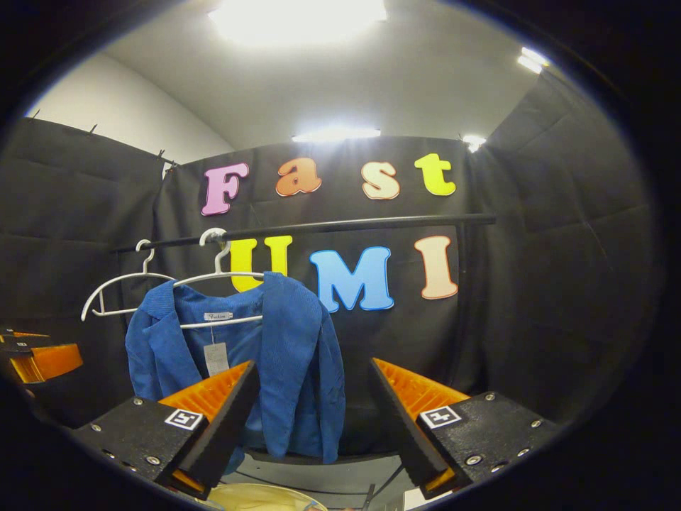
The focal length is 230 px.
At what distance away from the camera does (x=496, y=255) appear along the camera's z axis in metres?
0.774

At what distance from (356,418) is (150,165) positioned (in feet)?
6.373

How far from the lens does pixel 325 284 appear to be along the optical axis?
95.5 centimetres

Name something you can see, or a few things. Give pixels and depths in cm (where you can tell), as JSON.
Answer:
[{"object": "laundry hamper", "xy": [262, 498]}, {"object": "black rail", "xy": [355, 226], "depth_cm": 31.2}, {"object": "white hanger", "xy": [218, 274]}, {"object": "blue jacket", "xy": [284, 355], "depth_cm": 35.0}]

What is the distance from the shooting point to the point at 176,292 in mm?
317

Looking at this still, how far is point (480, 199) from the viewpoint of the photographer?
90.2 cm

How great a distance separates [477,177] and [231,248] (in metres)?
1.272

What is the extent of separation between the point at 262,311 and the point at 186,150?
2497 millimetres

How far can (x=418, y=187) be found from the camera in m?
0.999

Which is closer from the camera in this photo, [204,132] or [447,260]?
[447,260]

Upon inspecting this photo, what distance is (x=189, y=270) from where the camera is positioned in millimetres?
915

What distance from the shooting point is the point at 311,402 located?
1.243 feet

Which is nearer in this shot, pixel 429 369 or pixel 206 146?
pixel 429 369

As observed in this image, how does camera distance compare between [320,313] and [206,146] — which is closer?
[320,313]

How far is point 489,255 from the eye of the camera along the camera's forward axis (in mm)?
818

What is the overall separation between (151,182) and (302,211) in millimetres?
971

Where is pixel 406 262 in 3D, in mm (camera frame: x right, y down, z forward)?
(285, 35, 942)

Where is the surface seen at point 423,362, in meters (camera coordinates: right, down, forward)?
(0.380, 0.521, 0.847)
